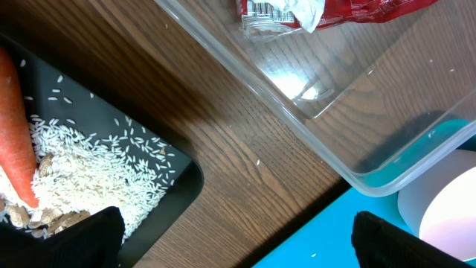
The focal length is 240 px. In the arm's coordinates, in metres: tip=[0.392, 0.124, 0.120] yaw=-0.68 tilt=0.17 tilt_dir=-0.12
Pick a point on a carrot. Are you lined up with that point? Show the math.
Carrot: at (17, 155)
Going straight down, the gripper lands at: (217, 122)
Error right in the image ≈ -0.149 m
Error up in the image ≈ -0.013 m
Image right, in the arm's axes = (cos(yaw), sin(yaw)) = (cos(-0.68), sin(-0.68)) = (0.778, -0.629)
Image up, in the arm's axes = (-sin(yaw), cos(yaw)) = (0.629, 0.778)
Move = error right × image right + error up × image up = -0.149 × (0.778, -0.629) + (-0.013) × (0.629, 0.778) = (-0.124, 0.084) m
New position = tip + move = (0.392, 0.124) + (-0.124, 0.084) = (0.268, 0.208) m
Length of the move = √((-0.124)² + 0.084²) = 0.150 m
Lined up (within 0.02 m)? 0.150 ≥ 0.02, so no
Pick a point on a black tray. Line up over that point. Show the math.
Black tray: at (93, 114)
Going straight down, the gripper lands at: (217, 122)
Error right in the image ≈ -0.098 m
Error up in the image ≈ 0.012 m
Image right, in the arm's axes = (cos(yaw), sin(yaw)) = (cos(-0.68), sin(-0.68)) = (0.778, -0.629)
Image up, in the arm's axes = (-sin(yaw), cos(yaw)) = (0.629, 0.778)
Move = error right × image right + error up × image up = -0.098 × (0.778, -0.629) + 0.012 × (0.629, 0.778) = (-0.069, 0.071) m
New position = tip + move = (0.392, 0.124) + (-0.069, 0.071) = (0.323, 0.195) m
Length of the move = √((-0.069)² + 0.071²) = 0.099 m
Lined up already (within 0.02 m)? 0.099 ≥ 0.02, so no
